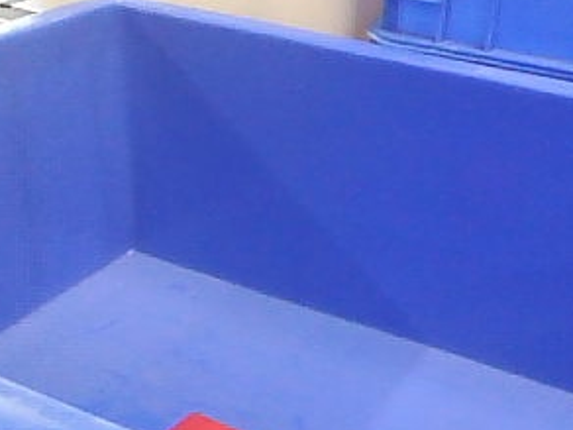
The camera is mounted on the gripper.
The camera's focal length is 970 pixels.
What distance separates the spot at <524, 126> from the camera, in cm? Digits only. 49.5
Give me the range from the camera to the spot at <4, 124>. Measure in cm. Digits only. 52.9
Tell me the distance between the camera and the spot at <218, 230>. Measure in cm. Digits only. 61.3
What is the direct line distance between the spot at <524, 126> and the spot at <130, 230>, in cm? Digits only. 27.9
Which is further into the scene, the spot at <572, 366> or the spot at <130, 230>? spot at <130, 230>
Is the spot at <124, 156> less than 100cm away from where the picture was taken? Yes
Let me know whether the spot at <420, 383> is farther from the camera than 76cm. No
